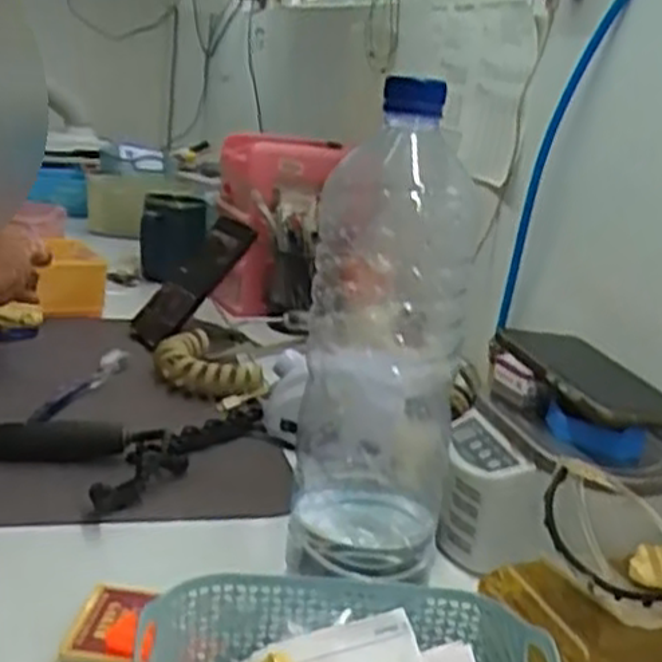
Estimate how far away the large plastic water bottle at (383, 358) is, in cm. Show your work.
Edge pixels: (412, 76), (364, 579)
True size ≈ 28.2 cm
Size in pixels = sqrt((412 - 364)^2 + (579 - 76)^2) = 505 px
Focal length ≈ 950 px
Distance = focal length * true size / size in pixels = 950 * 28.2 / 505 = 53.0 cm
